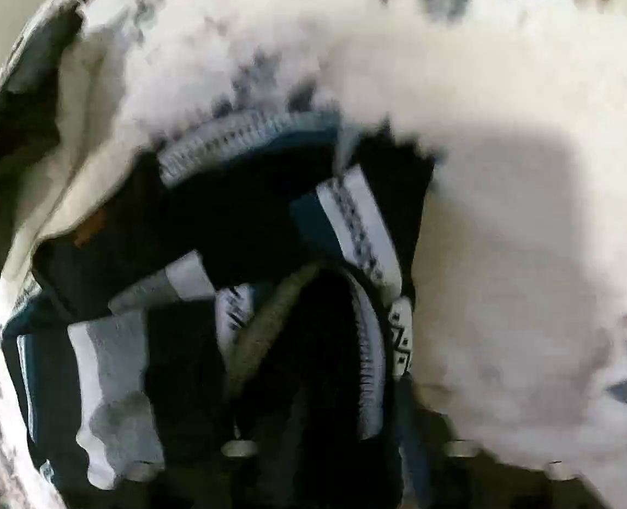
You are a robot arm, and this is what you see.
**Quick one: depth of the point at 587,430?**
4.7 inches

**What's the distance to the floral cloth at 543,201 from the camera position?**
5.7 inches

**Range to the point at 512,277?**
5.8 inches

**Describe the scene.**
A dark garment or cloth with white, grey and blue patterned stripes lies bunched up on a pale, patterned fabric surface. Another dark item is partly visible at the upper left. Dark shapes, likely part of the gripper, run along the bottom edge, and a soft shadow falls on the right.

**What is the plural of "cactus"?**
Cacti or cactuses

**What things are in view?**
Striped dark cloth, pale patterned fabric, dark gripper parts

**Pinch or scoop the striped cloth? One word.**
Pinch

